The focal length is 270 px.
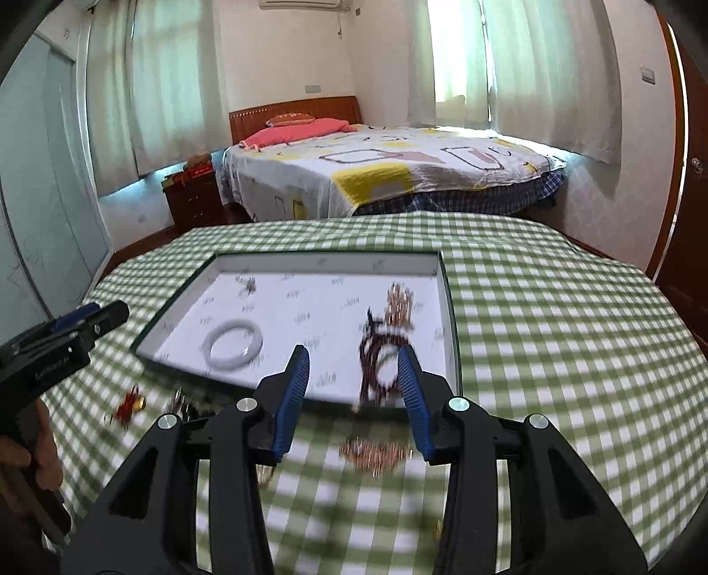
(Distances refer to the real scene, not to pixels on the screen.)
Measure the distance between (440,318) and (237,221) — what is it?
7.076 ft

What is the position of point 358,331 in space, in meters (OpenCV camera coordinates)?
(0.005, 0.046, 0.275)

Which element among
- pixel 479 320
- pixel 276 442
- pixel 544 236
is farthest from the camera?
pixel 544 236

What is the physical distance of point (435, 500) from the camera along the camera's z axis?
0.134m

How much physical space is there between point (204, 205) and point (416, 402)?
231.6 centimetres

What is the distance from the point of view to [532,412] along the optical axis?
0.173m

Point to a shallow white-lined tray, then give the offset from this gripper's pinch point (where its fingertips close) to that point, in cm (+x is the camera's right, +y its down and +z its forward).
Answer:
(328, 262), offset (-3.5, -6.7, 23.0)

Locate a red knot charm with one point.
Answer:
(131,403)

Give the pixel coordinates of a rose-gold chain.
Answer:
(376,456)

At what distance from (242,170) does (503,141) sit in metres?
1.558

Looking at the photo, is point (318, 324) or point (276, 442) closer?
point (276, 442)

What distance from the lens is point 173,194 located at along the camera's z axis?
172.2 centimetres

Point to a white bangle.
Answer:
(232,345)

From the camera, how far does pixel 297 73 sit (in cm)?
207.7

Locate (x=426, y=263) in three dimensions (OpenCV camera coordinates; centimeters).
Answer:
(9.1, -2.8, 33.4)

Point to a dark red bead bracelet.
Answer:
[371, 358]

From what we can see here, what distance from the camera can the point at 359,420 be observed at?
193 mm

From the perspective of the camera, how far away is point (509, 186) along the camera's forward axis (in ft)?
3.008

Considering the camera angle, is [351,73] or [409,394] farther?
[351,73]

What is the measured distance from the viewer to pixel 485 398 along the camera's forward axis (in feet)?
0.640

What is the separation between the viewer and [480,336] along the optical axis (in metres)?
0.252

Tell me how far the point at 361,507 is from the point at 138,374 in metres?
0.280
